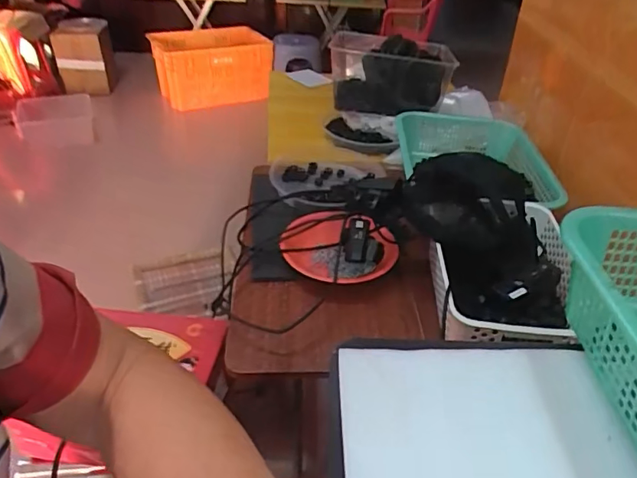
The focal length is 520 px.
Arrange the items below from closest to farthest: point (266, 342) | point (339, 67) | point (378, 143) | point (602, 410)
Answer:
point (602, 410) → point (266, 342) → point (378, 143) → point (339, 67)

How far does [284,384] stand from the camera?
1.04m

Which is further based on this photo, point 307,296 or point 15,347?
point 307,296

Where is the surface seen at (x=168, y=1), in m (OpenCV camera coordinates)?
(-0.680, -1.083, 2.410)

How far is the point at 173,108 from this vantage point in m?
2.49

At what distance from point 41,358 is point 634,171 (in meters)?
1.25

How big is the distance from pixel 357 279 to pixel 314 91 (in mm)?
747

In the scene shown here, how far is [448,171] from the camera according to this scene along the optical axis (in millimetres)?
802

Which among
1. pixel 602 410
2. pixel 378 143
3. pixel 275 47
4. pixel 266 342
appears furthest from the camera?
pixel 275 47

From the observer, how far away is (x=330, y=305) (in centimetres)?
78.8

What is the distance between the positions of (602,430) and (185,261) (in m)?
0.97

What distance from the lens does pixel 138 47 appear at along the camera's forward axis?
2553 millimetres

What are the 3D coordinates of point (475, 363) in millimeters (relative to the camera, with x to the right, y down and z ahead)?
(135, 108, 437)

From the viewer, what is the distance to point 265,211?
3.207 feet

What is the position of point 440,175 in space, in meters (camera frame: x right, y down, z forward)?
(0.195, -0.102, 0.811)

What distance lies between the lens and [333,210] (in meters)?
0.90

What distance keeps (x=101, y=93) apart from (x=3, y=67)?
473 mm

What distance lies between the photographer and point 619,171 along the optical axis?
3.844ft

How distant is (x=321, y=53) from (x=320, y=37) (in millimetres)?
78

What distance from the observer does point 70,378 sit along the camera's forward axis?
0.993ft

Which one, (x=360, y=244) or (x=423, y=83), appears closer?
(x=360, y=244)

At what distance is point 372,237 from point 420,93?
0.67 meters

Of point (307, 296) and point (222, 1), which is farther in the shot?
point (222, 1)
